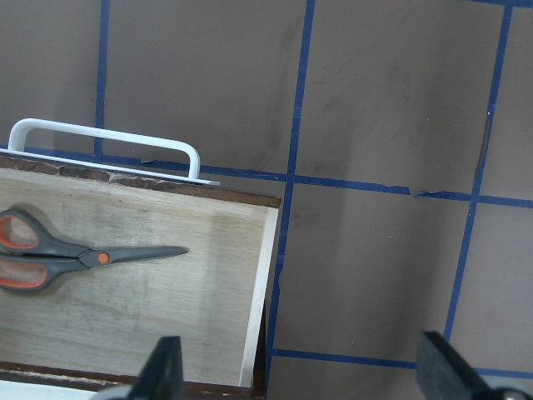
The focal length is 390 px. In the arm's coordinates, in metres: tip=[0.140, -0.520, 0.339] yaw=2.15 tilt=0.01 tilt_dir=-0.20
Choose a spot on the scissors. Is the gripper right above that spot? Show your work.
Scissors: at (39, 257)
Where the gripper would land: (280, 219)
Error right in the picture ≈ -0.227 m
Error up in the picture ≈ -0.013 m
Picture right, in the arm's axes = (cos(yaw), sin(yaw)) = (cos(2.15), sin(2.15)) = (-0.547, 0.837)
Picture up, in the arm's axes = (-sin(yaw), cos(yaw)) = (-0.837, -0.547)
Move = error right × picture right + error up × picture up = -0.227 × (-0.547, 0.837) + (-0.013) × (-0.837, -0.547) = (0.135, -0.183) m
New position = tip + move = (0.140, -0.520) + (0.135, -0.183) = (0.275, -0.703) m
Distance to move = √(0.135² + (-0.183)²) = 0.227 m
Lined up (within 0.02 m)? 0.227 ≥ 0.02, so no
